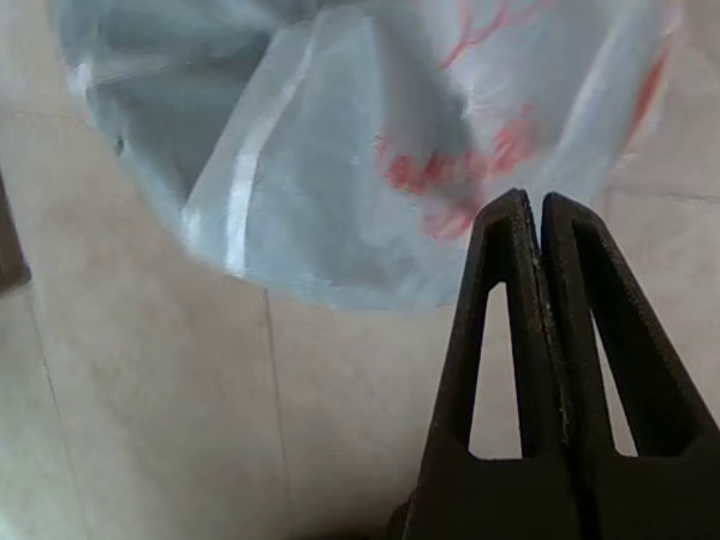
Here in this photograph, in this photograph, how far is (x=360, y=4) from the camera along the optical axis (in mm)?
381

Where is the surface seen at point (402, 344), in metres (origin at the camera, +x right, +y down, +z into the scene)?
(0.039, 0.065, 0.693)

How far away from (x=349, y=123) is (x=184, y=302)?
493mm

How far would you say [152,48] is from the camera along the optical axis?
0.384 metres

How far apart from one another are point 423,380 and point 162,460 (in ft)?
1.221

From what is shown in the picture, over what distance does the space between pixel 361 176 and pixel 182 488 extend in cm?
69.3

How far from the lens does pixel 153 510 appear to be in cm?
97.7

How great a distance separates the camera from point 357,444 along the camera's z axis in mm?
770

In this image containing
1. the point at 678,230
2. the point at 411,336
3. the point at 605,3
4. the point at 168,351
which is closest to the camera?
the point at 605,3

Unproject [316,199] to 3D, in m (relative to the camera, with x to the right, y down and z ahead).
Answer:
(-0.018, -0.031, 0.343)

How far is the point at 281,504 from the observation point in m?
0.861

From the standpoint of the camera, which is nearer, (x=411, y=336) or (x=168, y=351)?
(x=411, y=336)

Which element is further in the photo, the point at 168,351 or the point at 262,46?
the point at 168,351

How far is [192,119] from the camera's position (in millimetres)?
397

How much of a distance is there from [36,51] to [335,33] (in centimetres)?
48.3

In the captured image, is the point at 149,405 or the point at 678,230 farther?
the point at 149,405

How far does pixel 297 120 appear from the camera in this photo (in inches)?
13.99

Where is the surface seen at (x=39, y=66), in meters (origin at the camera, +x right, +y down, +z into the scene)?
(-0.291, -0.188, 0.761)

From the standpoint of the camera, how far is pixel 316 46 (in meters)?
0.378

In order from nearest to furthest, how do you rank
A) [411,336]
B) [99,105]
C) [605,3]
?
1. [605,3]
2. [99,105]
3. [411,336]

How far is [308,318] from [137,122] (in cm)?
38.0

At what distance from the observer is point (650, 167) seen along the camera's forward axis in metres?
0.524

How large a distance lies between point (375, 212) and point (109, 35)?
15.1 centimetres
